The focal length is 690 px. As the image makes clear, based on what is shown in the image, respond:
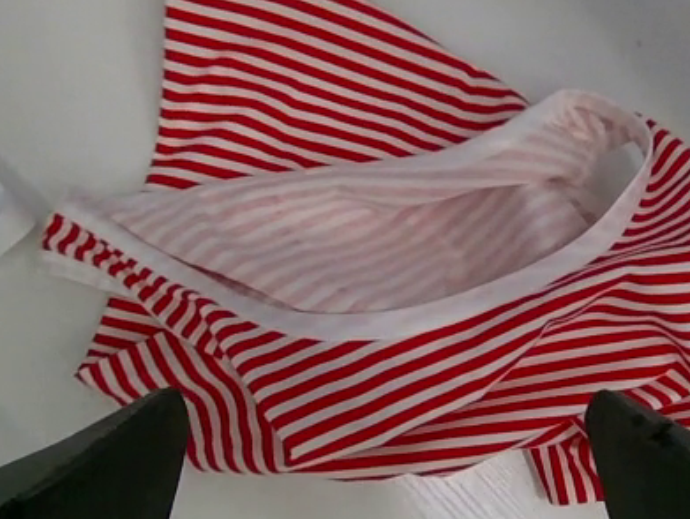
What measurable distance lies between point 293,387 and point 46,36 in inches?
8.91

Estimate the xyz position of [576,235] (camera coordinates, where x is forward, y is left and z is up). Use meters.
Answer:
(0.316, -0.108, 0.011)

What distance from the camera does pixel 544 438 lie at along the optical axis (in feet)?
1.052

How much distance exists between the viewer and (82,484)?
0.333 ft

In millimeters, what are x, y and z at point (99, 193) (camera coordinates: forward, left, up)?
(357, 121, 32)

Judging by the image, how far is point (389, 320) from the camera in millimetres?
302

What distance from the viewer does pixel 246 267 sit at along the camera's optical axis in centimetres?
31.8

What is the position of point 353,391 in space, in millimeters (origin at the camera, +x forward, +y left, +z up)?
(289, -4, -56)

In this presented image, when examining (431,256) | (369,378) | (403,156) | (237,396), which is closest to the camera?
(369,378)

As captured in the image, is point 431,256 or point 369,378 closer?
point 369,378

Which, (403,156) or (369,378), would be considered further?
(403,156)

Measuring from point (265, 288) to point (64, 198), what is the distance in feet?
0.365

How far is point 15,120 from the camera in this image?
0.360 metres

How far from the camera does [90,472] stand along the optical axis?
10.5cm

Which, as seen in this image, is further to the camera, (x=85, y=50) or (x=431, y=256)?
(x=85, y=50)

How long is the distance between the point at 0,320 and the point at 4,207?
55 millimetres

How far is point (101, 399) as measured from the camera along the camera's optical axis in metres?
0.333

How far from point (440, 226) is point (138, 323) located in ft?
0.507

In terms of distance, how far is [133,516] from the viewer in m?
0.120

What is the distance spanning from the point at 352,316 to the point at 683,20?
269 millimetres

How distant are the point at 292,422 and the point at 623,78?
26.8cm

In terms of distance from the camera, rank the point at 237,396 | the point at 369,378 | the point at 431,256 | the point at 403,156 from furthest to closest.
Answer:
the point at 403,156 → the point at 431,256 → the point at 237,396 → the point at 369,378

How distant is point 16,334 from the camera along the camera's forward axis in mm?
338
